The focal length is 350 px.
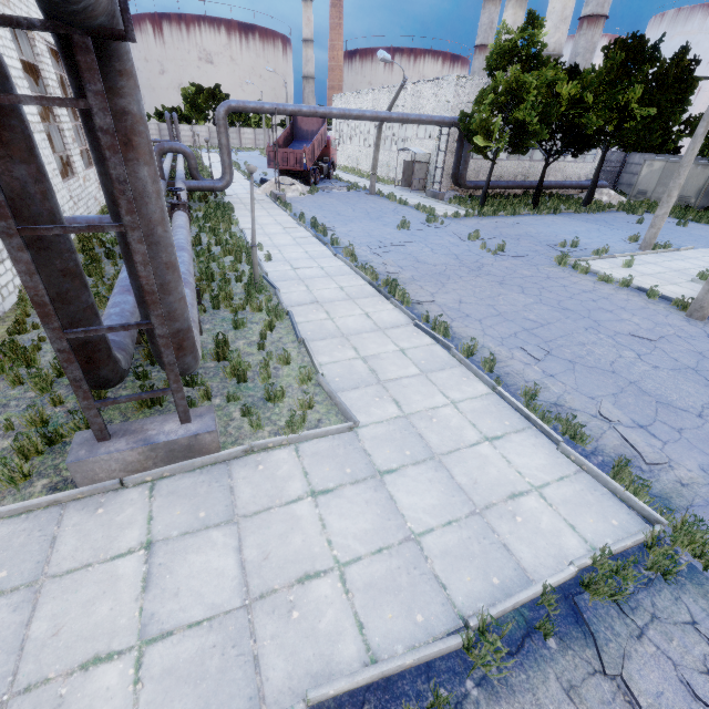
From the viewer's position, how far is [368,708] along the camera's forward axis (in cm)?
307

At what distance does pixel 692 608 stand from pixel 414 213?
2195cm

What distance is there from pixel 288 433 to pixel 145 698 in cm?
313

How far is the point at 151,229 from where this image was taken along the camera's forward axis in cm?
396

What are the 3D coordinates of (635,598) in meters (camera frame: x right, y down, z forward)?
(3.07, 2.67, 3.88)

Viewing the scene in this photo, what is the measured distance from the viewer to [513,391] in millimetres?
7027

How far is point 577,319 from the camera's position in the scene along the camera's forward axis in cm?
1004

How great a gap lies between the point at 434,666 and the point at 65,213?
18344 millimetres

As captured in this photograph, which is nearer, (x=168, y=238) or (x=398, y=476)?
(x=168, y=238)

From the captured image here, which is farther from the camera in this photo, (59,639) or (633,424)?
(633,424)

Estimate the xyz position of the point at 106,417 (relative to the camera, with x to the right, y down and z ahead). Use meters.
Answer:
(-4.12, 1.04, 5.90)

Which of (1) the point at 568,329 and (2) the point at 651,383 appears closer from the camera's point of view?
(2) the point at 651,383

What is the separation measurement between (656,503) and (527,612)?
2765 mm

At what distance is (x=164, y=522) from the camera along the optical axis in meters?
4.40

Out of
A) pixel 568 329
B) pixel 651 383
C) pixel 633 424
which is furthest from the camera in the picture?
pixel 568 329

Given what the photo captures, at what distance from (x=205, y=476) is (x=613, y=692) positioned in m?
4.98

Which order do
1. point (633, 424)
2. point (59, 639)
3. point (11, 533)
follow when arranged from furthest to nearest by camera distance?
point (633, 424), point (11, 533), point (59, 639)

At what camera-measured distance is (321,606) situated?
12.2ft

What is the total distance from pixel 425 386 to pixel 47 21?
657 centimetres

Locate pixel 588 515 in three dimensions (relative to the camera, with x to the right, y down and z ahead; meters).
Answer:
(3.15, 2.17, 4.76)

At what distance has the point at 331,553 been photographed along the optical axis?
4.18 meters

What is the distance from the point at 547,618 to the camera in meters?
3.56

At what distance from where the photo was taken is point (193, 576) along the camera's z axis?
12.7ft
